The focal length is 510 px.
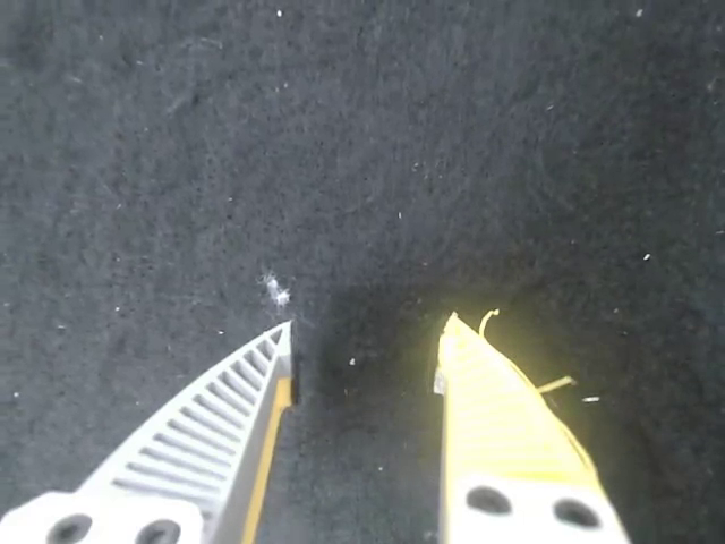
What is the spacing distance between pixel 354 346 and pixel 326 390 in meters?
0.01

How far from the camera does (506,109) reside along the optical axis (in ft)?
0.43

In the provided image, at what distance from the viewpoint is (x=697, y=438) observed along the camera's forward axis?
13.8 centimetres

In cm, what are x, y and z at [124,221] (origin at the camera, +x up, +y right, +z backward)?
(1.1, -5.9, -13.5)

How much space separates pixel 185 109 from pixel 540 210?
0.10 meters

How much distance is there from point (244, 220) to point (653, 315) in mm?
110

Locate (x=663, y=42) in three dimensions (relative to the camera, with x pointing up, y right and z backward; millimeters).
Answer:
(57, 80, -132)

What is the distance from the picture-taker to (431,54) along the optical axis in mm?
131

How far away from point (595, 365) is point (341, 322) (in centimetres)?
6.8

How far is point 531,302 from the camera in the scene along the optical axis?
136mm

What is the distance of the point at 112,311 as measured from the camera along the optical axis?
0.447ft

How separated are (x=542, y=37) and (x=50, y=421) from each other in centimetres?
16.3

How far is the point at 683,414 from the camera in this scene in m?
0.14

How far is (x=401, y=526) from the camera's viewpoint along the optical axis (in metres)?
0.14

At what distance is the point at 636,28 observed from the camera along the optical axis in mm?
132

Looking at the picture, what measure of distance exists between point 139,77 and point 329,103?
0.160 feet

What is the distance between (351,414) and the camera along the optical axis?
137 millimetres

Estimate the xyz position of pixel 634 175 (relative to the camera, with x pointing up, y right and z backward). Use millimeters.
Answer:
(23, 74, -134)
